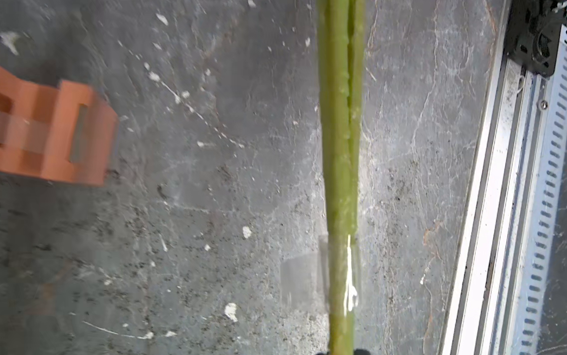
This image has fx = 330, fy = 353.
Is it the case that the spot at (x=453, y=331) lies farther from the camera than the spot at (x=101, y=165)? (yes/no)
Answer:
Yes
Is it the case that the spot at (x=42, y=22) lies farther from the camera than the spot at (x=415, y=275)? (yes/no)
Answer:
No
Please give distance of the spot at (x=63, y=292) from the spot at (x=453, y=331). Round it.
Answer:
30 cm
